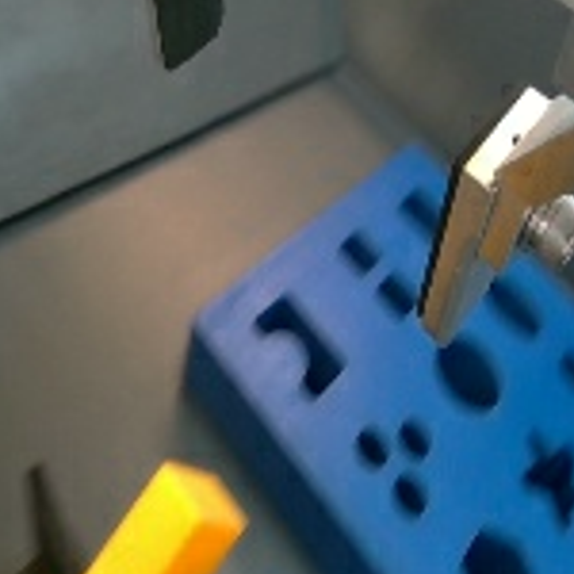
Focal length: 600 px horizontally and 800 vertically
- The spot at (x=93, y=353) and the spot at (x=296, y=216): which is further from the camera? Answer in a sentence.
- The more distant is the spot at (x=296, y=216).
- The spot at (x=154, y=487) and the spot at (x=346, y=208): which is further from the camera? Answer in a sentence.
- The more distant is the spot at (x=346, y=208).
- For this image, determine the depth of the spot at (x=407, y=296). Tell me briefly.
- Somewhere near 39.3 cm.
